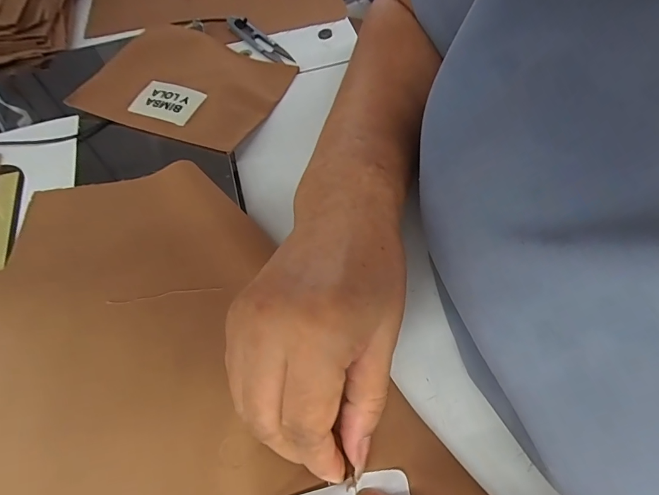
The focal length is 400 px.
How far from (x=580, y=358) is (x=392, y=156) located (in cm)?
13.3

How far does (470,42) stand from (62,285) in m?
0.283

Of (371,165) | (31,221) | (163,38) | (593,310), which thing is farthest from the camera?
(163,38)

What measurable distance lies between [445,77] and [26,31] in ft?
1.424

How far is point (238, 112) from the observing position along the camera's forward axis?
35.8 cm

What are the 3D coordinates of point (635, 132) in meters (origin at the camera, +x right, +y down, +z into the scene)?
(0.111, -0.042, 0.144)

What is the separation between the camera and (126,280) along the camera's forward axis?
0.267m

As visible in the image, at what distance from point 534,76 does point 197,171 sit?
0.750ft

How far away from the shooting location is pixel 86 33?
0.444 m

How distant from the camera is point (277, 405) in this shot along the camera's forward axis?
0.542ft

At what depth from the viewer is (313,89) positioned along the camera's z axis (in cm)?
39.1

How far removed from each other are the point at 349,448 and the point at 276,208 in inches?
7.50

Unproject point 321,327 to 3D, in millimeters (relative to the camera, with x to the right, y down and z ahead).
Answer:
(-3, 31, 153)

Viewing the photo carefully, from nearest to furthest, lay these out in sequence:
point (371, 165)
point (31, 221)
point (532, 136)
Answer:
point (532, 136)
point (371, 165)
point (31, 221)

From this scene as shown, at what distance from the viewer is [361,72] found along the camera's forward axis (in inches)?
10.73

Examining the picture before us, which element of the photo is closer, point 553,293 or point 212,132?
point 553,293

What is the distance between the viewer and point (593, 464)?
0.142m

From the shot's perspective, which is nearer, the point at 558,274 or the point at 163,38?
the point at 558,274

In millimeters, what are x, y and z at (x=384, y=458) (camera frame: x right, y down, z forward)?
(26, 100, 190)

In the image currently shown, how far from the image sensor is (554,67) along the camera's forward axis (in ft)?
0.552

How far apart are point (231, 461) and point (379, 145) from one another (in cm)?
18.4

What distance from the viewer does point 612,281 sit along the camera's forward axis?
133 millimetres

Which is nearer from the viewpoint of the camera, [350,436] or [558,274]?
[558,274]
